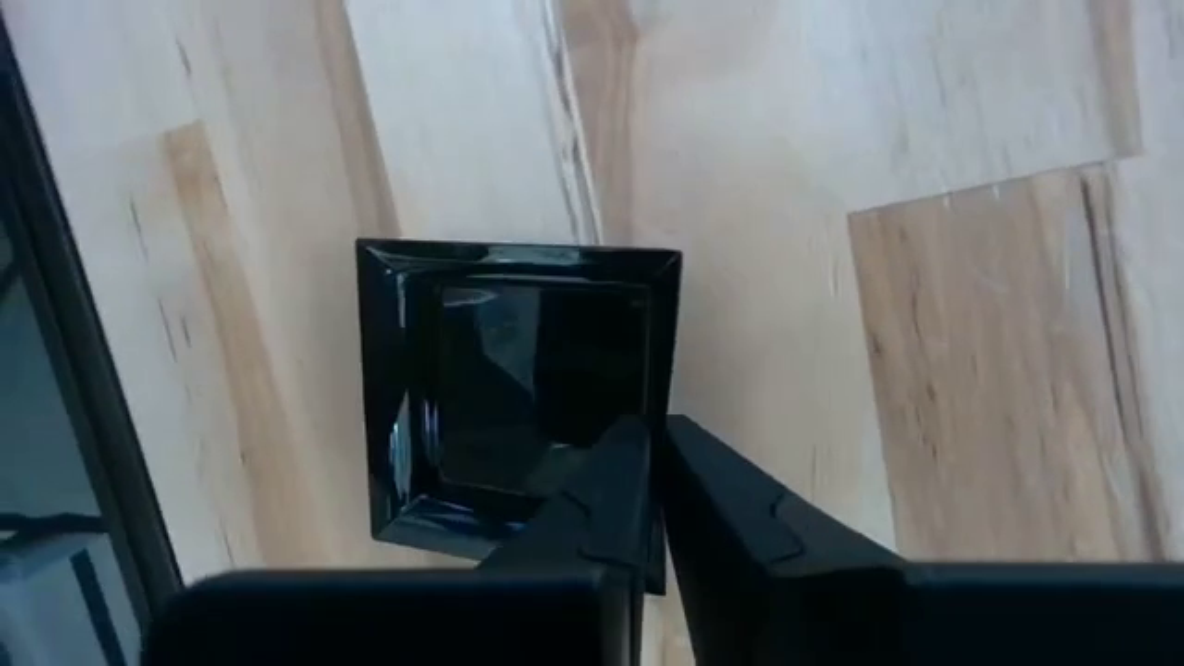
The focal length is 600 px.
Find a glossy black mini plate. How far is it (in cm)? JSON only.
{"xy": [520, 332], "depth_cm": 11.9}
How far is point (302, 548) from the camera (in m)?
0.154
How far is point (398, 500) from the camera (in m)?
0.128
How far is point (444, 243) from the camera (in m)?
0.118
